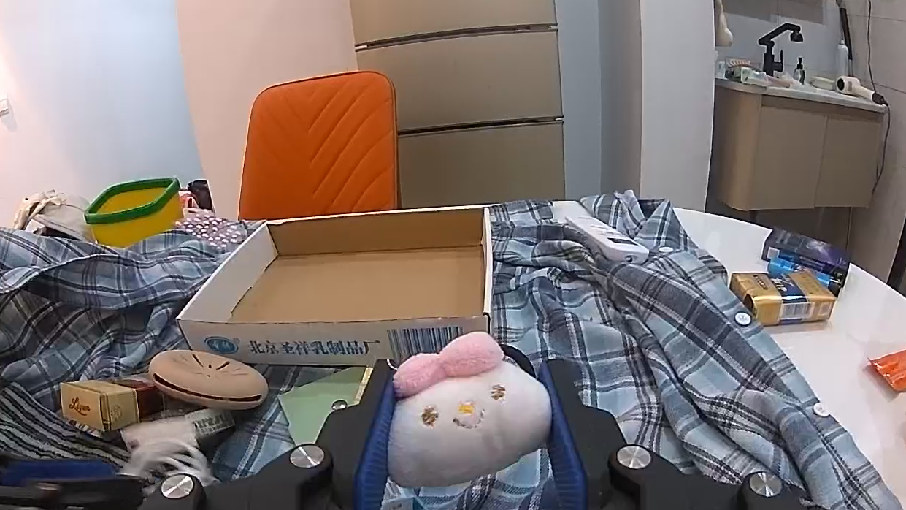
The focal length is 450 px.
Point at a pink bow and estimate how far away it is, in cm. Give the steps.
Position in the image: (471, 354)
Edge pixels: (394, 380), (498, 345)
Span in pixels = sqrt((498 - 394)**2 + (380 - 345)**2) = 110 px
True span ~ 2.7 cm
Depth = focal length * true span / span in pixels = 450 * 2.7 / 110 = 11.0 cm
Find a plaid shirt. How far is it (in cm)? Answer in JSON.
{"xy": [679, 387], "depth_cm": 24.1}
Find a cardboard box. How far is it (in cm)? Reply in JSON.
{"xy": [382, 285], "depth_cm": 40.1}
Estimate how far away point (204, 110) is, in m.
1.607
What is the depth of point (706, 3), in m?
1.011
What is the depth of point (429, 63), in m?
1.065
